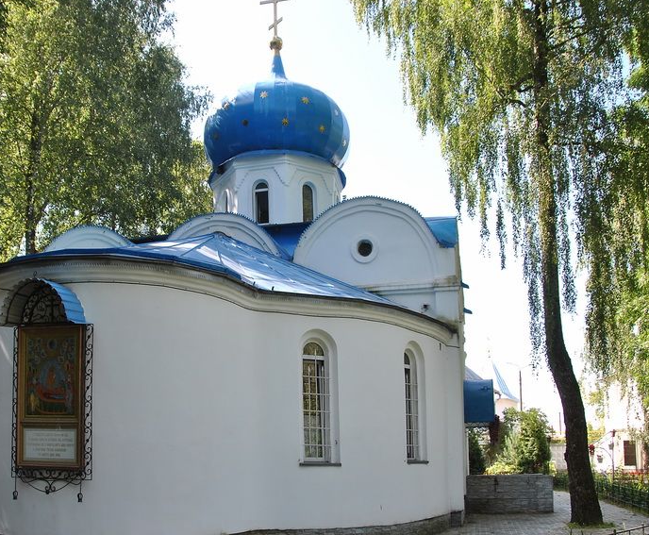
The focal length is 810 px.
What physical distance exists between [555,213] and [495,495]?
23.8ft

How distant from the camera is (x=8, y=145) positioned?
2107 centimetres

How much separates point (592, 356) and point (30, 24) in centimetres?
1579

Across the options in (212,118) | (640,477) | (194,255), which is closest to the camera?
(194,255)

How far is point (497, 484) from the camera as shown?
18406mm

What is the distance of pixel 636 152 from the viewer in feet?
46.7

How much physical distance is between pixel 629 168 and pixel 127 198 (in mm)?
13203

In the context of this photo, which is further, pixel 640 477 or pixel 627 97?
pixel 640 477

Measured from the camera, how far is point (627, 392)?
30.0m

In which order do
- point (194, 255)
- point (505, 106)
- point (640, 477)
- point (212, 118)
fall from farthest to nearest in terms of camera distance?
point (640, 477) → point (212, 118) → point (505, 106) → point (194, 255)

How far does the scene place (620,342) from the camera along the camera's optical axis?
18.2 metres

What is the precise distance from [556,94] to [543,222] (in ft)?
7.30

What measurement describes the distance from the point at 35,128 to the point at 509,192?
513 inches

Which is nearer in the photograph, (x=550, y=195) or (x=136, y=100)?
(x=550, y=195)

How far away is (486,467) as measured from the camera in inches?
1111

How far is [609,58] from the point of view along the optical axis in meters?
14.2

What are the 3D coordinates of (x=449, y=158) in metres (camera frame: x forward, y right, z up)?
(15.72, 2.43, 2.11)

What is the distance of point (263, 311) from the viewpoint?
1243 centimetres

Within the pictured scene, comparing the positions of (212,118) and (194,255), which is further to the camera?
(212,118)

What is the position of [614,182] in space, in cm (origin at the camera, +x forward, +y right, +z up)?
(1421, 509, 149)

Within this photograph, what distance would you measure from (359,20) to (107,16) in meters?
8.17

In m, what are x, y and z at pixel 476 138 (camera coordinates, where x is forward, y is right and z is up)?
(15.15, 2.85, 2.42)

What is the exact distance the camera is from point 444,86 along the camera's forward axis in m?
15.6
